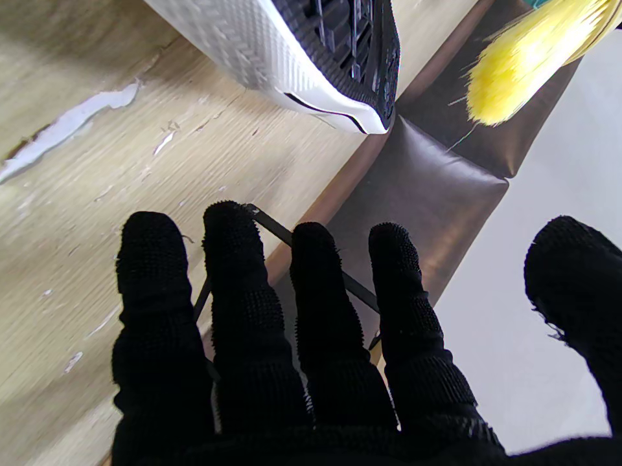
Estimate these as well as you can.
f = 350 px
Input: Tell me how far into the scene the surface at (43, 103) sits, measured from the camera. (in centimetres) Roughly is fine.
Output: 11 cm
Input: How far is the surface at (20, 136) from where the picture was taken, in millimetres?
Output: 114 mm
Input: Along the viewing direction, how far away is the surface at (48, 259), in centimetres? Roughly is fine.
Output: 16 cm
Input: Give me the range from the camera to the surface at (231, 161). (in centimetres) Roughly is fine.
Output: 24 cm
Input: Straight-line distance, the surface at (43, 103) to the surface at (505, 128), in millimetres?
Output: 570 mm
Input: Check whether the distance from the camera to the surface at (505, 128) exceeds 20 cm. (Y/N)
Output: Y
